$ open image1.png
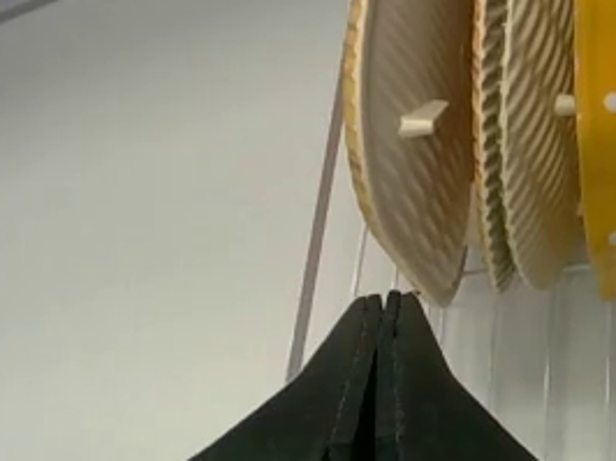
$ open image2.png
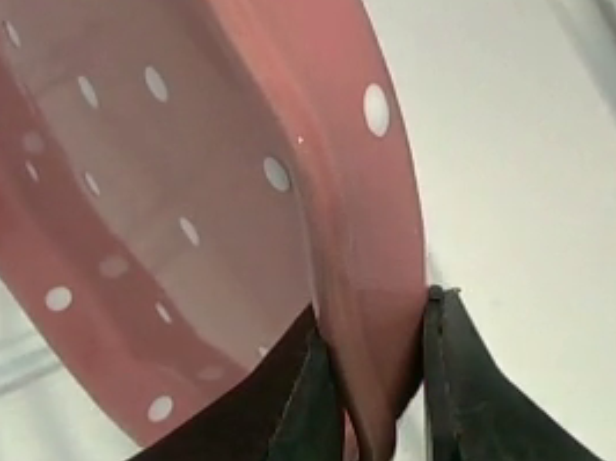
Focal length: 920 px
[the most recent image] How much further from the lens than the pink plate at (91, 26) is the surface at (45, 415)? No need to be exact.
22 centimetres.
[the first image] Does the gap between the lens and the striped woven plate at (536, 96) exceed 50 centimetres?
No.
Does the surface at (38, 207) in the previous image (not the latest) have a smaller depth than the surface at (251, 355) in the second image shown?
No.
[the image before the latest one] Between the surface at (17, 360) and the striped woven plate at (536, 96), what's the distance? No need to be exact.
48 centimetres.
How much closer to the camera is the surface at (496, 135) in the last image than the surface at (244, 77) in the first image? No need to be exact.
21 centimetres.
